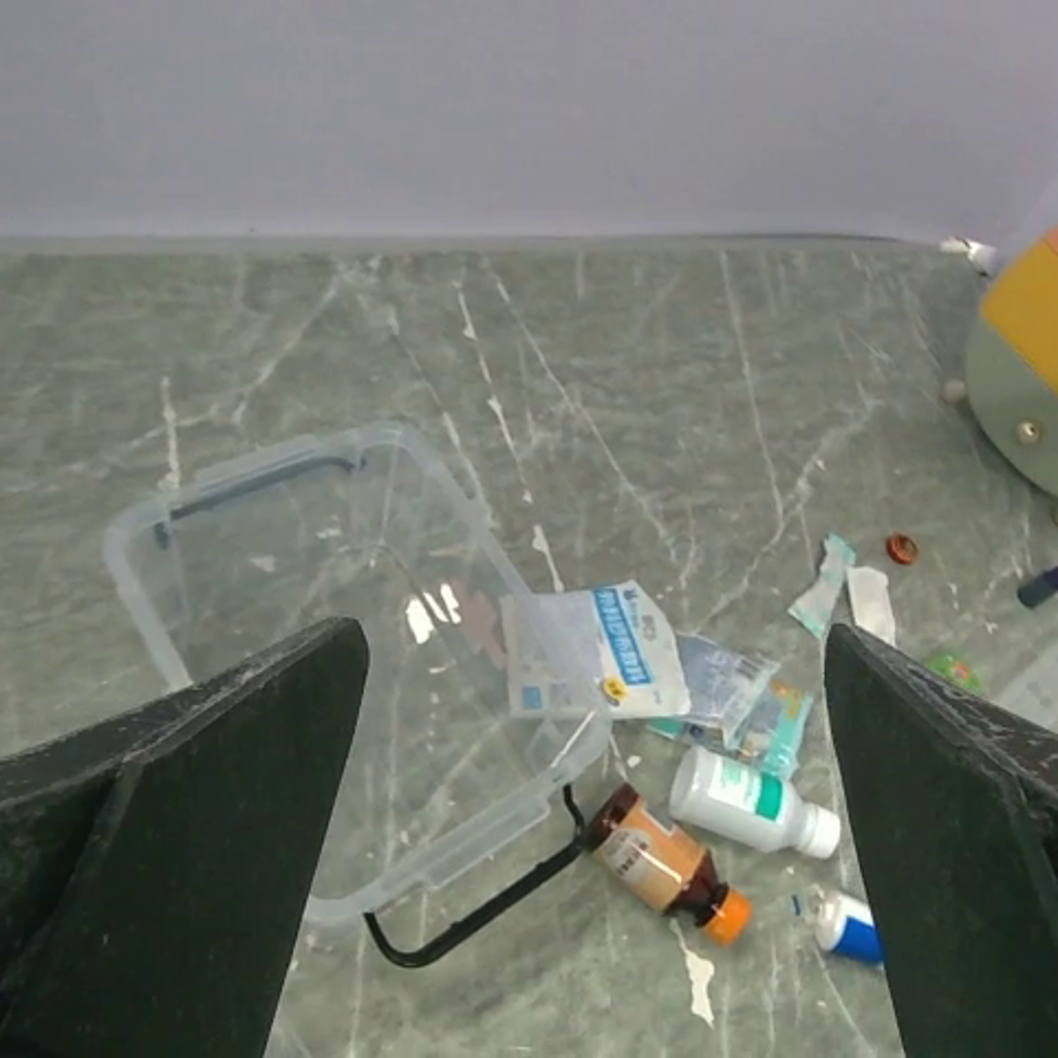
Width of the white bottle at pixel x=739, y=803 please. 4.2 centimetres.
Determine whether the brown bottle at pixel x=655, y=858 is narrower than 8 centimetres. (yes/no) Yes.
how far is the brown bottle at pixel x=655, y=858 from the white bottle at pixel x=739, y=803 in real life 6.2 centimetres.
